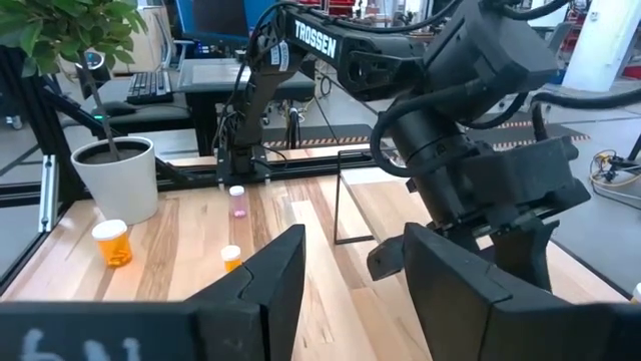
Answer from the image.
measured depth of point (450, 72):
23 centimeters
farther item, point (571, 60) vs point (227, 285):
point (571, 60)
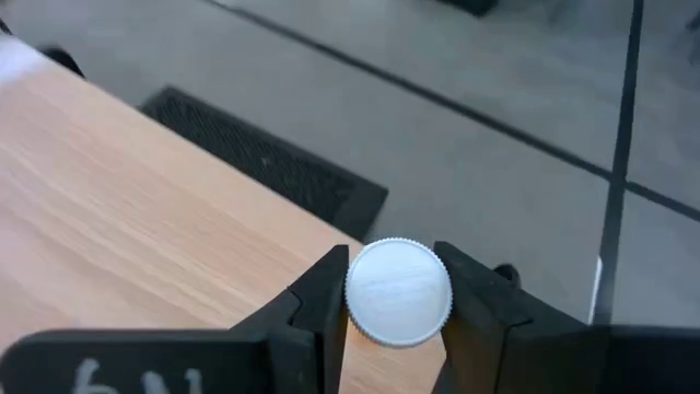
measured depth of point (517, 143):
171 centimeters
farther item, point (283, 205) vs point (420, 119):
point (420, 119)
